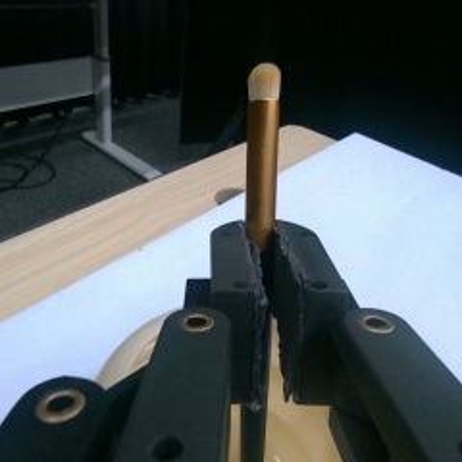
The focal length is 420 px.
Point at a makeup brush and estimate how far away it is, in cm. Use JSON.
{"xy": [264, 77], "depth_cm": 8.8}
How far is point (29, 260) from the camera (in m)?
0.347
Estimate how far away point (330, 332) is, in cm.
7.5
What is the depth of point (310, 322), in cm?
7.7
